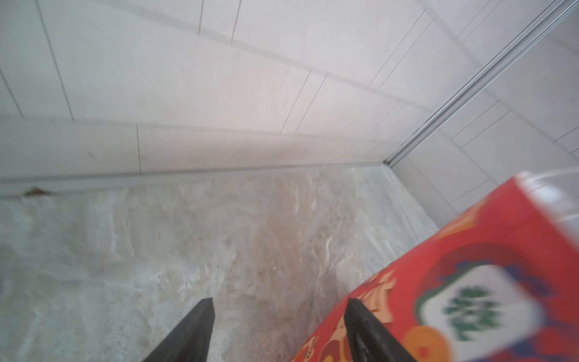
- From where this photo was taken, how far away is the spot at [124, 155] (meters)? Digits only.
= 0.296
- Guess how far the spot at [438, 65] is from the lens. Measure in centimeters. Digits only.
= 47.5
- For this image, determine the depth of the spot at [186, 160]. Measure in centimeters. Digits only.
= 35.7
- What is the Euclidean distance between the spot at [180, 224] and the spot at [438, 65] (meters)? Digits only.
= 0.635
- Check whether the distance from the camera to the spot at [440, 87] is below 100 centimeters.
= Yes
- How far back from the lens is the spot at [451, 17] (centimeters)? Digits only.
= 37.7
